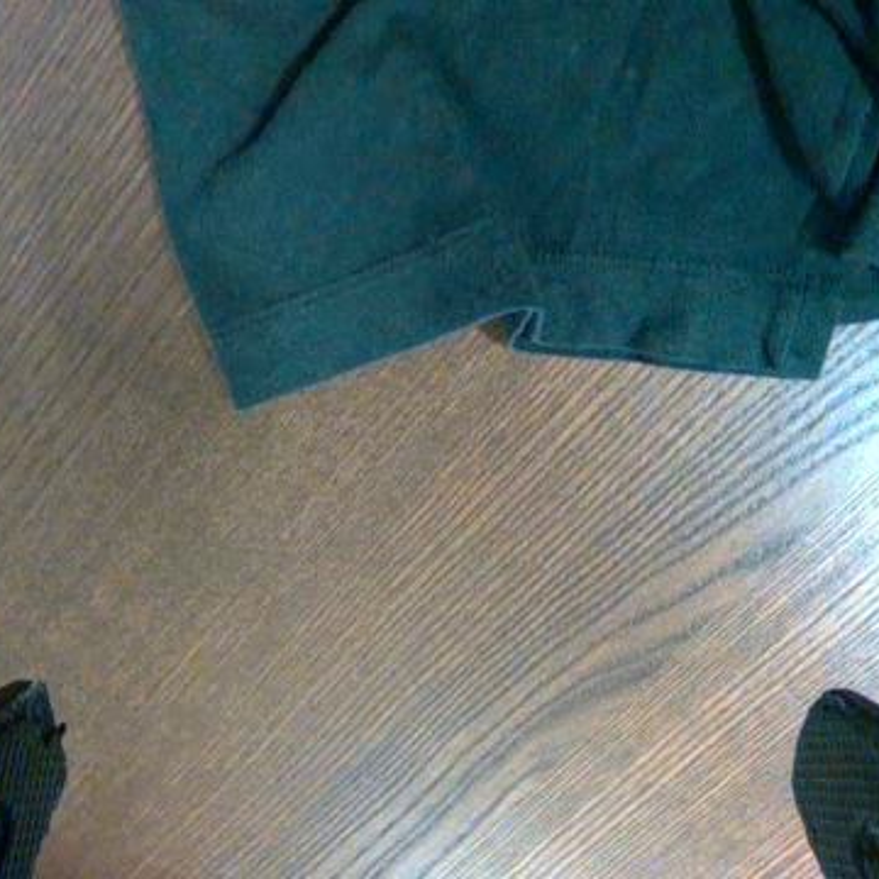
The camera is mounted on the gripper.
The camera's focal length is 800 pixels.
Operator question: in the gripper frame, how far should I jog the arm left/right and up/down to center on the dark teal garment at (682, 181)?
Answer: right by 6 centimetres, then up by 5 centimetres
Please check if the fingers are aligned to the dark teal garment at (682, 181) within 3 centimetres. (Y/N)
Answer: N
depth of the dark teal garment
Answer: 20 centimetres
